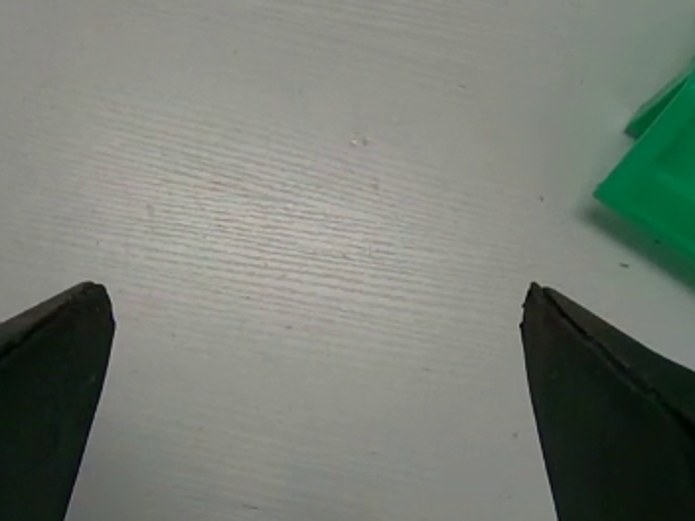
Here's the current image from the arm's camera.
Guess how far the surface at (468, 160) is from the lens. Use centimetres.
About 38.3cm.
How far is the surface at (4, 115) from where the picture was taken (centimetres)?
Roughly 37.0cm.
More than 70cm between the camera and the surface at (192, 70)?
No
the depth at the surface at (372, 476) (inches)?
It's roughly 14.0in from the lens.
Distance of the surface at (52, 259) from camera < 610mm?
Yes
